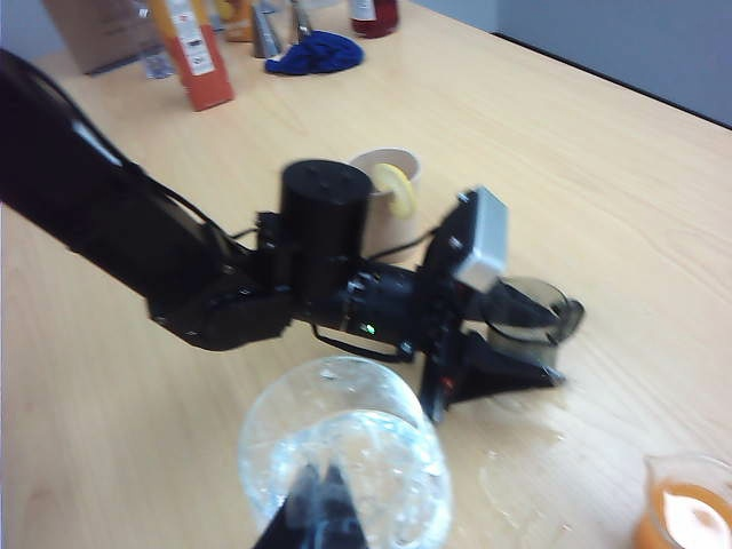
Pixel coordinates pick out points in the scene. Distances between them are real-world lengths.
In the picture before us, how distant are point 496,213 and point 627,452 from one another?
0.195m

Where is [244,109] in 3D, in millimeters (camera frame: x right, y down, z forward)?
(-197, -251, 801)

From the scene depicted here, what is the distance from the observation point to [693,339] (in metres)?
0.412

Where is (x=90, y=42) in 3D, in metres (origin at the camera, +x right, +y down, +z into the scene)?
(-0.522, -0.426, 0.966)

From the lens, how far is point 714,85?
5.302 feet

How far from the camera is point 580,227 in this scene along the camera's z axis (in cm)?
51.9

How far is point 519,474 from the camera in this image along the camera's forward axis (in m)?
0.357

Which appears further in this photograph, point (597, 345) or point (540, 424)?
point (597, 345)

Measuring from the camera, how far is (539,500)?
0.344 m

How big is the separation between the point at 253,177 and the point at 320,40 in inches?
12.63

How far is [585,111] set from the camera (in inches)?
26.22

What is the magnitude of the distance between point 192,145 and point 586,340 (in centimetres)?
58.4

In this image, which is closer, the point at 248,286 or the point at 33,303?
the point at 248,286

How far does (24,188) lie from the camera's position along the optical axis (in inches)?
9.65

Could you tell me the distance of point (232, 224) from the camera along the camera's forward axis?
60.1 centimetres

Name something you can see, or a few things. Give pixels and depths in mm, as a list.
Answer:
- measuring cup (527, 347): 354 mm

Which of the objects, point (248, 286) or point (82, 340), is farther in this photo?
point (82, 340)

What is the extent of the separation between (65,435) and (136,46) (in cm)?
76.0
